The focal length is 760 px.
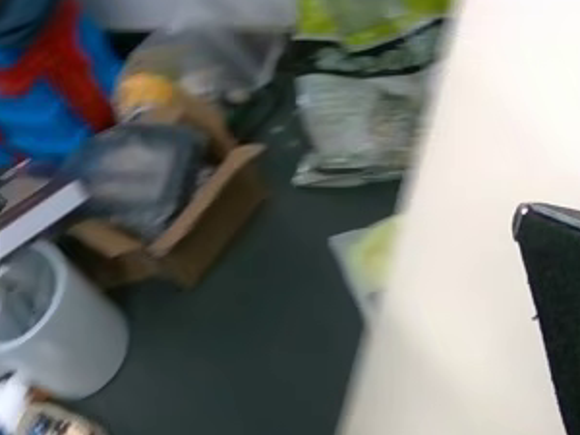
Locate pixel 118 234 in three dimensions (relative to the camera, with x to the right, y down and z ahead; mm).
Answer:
(-198, 20, 866)

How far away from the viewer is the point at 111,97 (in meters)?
1.00

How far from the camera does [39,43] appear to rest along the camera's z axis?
3.011ft

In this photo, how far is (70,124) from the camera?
97.8cm

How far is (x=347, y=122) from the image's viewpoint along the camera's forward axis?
890 mm

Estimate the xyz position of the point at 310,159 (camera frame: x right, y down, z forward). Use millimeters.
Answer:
(23, -68, 915)

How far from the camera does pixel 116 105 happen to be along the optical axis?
3.212 ft

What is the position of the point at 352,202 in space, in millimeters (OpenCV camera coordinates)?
(71, -17, 889)

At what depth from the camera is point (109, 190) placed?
2.867ft

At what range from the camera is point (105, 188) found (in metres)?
0.88

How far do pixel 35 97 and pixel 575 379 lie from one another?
939mm

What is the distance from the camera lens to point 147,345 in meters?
0.89

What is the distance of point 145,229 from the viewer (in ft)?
2.83
